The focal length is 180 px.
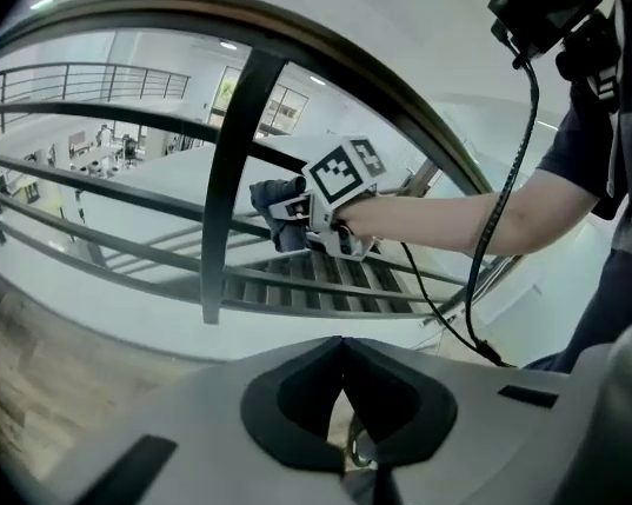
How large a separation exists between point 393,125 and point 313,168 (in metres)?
0.192

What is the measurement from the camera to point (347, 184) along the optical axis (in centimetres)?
19.7

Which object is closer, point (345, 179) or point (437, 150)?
point (345, 179)

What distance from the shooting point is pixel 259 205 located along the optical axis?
32.1 cm

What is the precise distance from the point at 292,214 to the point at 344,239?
91 millimetres

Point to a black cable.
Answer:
[512, 174]

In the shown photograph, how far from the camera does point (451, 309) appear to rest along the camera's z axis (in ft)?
3.203

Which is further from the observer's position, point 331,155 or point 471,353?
point 471,353

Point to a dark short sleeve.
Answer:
(581, 143)

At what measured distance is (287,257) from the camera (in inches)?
82.61

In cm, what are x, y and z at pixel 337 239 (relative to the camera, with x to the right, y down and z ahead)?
(3.1, -1.9, 25.9)

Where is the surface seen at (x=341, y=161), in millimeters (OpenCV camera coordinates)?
(28, -105, 191)

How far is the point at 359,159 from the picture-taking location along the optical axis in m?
0.183

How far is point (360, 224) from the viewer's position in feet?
0.750

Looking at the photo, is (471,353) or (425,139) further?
(471,353)

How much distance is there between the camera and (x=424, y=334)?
1.107m

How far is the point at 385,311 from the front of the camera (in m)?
1.496

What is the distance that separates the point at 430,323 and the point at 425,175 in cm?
160.8

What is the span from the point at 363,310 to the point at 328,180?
1.577 metres
